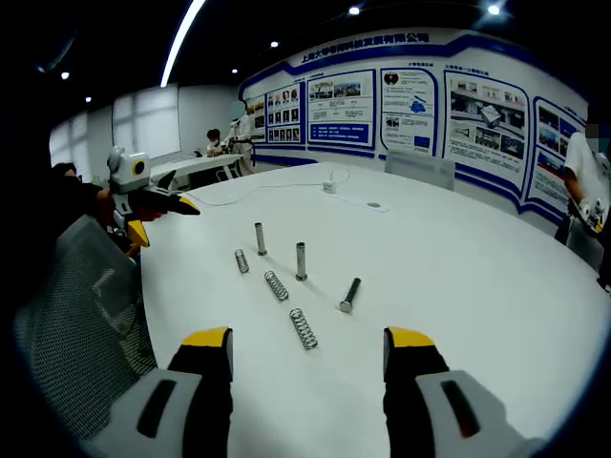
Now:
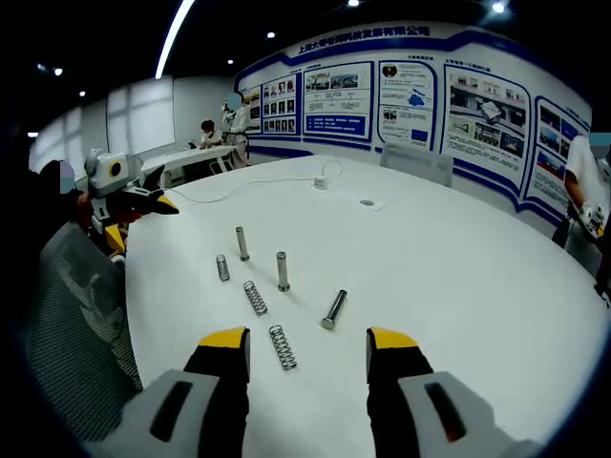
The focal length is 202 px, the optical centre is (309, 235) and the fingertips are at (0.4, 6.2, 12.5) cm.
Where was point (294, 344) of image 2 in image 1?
[313, 327]
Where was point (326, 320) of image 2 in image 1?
[344, 303]
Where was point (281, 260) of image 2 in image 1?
[300, 251]
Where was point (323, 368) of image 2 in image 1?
[341, 348]
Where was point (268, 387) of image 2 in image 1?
[285, 370]
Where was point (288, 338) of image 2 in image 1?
[308, 320]
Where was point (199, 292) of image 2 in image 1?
[219, 283]
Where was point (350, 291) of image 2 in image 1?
[363, 280]
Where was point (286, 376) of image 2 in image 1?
[307, 356]
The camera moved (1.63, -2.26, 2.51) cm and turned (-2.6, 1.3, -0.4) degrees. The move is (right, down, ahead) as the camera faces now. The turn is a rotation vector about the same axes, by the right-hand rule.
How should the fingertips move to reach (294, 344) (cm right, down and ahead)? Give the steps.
Match in image 1: (313, 327)
Lens distortion: too large to triangulate
Estimated depth ~ 19.6 cm
Right of the camera ~ -1.6 cm
Down from the camera ~ 11.9 cm
Offset = (right, down, depth) - fingertips = (-1.6, 11.9, 19.6) - (0.4, 6.2, 12.5) = (-2.0, 5.7, 7.1) cm
Between the fingers? no
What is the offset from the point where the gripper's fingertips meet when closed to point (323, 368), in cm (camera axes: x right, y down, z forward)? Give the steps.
Match in image 1: (341, 348)
Lens distortion: too large to triangulate
Estimated depth ~ 17.1 cm
Right of the camera ~ 1.4 cm
Down from the camera ~ 13.4 cm
Offset = (right, down, depth) - fingertips = (1.4, 13.4, 17.1) - (0.4, 6.2, 12.5) = (1.0, 7.2, 4.6) cm
Between the fingers? no
